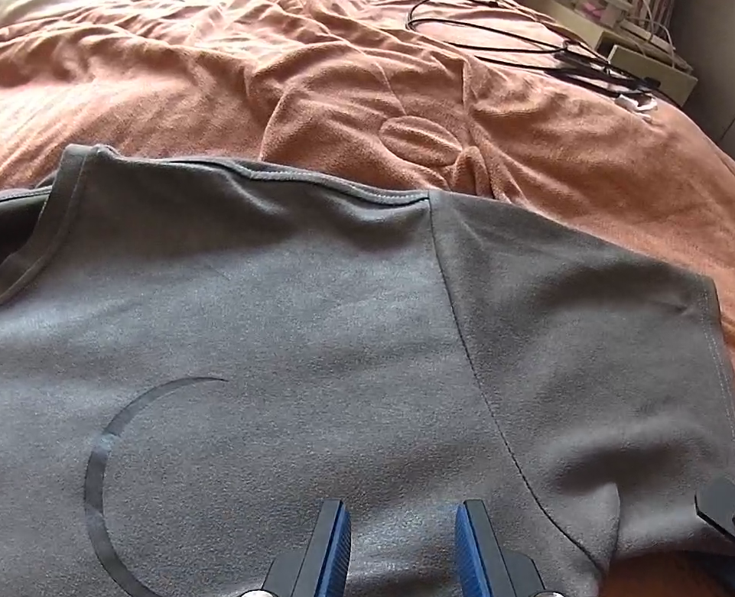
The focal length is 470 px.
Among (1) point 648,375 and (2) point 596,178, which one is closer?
(1) point 648,375

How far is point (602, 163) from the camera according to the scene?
0.31 m

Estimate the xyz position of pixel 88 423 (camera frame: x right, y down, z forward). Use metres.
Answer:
(-0.110, 0.043, 0.156)

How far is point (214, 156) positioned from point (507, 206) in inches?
6.77

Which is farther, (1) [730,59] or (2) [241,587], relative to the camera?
(1) [730,59]

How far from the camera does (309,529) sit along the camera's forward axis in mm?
141

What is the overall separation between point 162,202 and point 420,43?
28.6 cm

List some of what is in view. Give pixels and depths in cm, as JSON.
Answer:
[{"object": "brown blanket", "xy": [255, 61], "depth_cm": 29.8}, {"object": "grey T-shirt", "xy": [240, 334], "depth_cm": 19.3}]

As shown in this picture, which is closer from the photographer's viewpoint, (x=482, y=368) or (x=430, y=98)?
(x=482, y=368)

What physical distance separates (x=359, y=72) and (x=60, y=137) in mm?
210

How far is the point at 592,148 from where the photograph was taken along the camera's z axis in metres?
0.32

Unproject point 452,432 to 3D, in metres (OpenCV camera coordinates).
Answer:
(0.032, 0.050, 0.171)

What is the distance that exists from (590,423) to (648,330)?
0.09 metres

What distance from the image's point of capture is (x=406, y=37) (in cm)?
40.0

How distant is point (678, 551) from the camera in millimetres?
145

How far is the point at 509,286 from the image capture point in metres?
0.23

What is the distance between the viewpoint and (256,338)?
0.19m

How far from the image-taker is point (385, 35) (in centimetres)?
37.9
